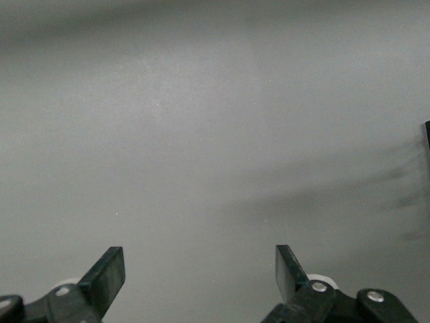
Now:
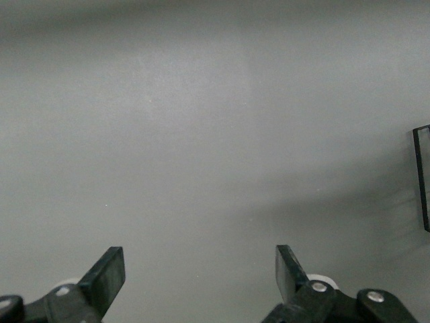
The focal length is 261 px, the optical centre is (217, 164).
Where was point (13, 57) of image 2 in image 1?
[13, 66]
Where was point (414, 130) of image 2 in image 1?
[426, 123]
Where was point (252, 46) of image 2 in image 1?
[260, 45]
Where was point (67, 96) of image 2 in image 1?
[71, 104]
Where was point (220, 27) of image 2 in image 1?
[226, 26]
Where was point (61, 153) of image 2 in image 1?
[67, 162]
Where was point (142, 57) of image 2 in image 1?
[147, 60]
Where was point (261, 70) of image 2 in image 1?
[271, 69]
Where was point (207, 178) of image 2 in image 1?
[219, 181]
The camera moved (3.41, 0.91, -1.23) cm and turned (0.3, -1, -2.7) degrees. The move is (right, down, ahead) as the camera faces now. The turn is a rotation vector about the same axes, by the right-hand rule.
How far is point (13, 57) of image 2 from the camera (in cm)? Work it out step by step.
Same point in image 1: (13, 66)
Lens distortion: small
Corrected for the turn = (13, 66) rotated by (-0.3, 1, 2.7) degrees = (25, 60)
Shift in x = 25 − 13 = 12 px
Pixels from centre = 25 − 217 = -192 px
Depth = (focal length × move right − pixels from centre × move ahead) / shift = (261 × 3.41 − (-192) × (-1.23)) / 12 = (890.01 − 236.16) / 12 = 653.85 / 12 = 54.5 cm
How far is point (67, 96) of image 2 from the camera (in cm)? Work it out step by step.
Same point in image 1: (71, 104)
Lens distortion: small
Corrected for the turn = (71, 104) rotated by (-0.3, 1, 2.7) degrees = (80, 99)
Shift in x = 80 − 67 = 13 px
Pixels from centre = 80 − 217 = -137 px
Depth = (focal length × move right − pixels from centre × move ahead) / shift = (261 × 3.41 − (-137) × (-1.23)) / 13 = (890.01 − 168.51) / 13 = 721.5 / 13 = 55.5 cm
